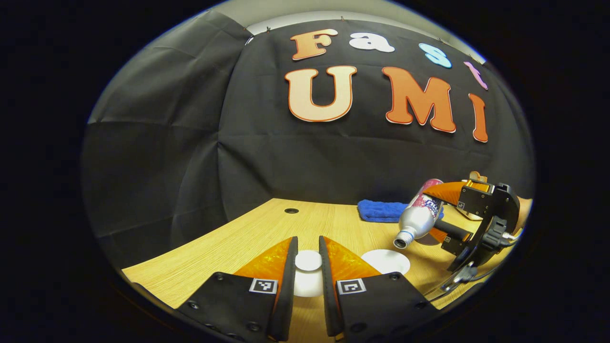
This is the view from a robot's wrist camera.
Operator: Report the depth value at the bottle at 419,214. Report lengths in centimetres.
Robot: Roughly 18.5 centimetres from the viewpoint.
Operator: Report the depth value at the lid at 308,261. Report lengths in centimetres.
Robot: Roughly 9.7 centimetres from the viewpoint.
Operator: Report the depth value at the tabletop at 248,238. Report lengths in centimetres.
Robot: Roughly 33.9 centimetres from the viewpoint.
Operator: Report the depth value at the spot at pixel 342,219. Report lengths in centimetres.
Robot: Roughly 51.4 centimetres from the viewpoint.
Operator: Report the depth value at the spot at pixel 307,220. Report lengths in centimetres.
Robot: Roughly 50.6 centimetres from the viewpoint.
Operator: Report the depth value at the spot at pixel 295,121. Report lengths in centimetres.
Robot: Roughly 60.9 centimetres from the viewpoint.
